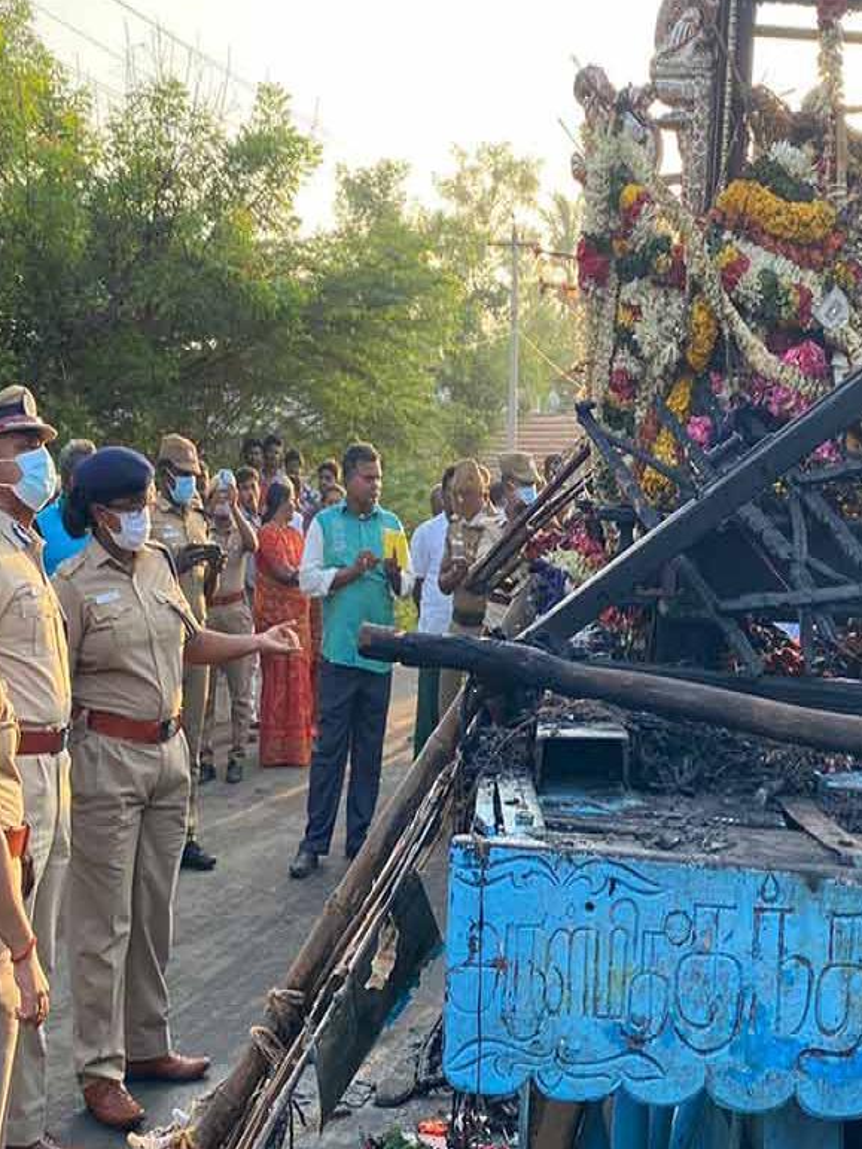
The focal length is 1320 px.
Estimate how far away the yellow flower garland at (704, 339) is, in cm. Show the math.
Edges: (703, 298), (695, 372)
Physical size ≈ 30.6 cm
Size in the image = sqrt((703 - 695)^2 + (372 - 298)^2) = 74 px
Depth = focal length * physical size / size in the image = 1320 * 30.6 / 74 = 545.8 cm
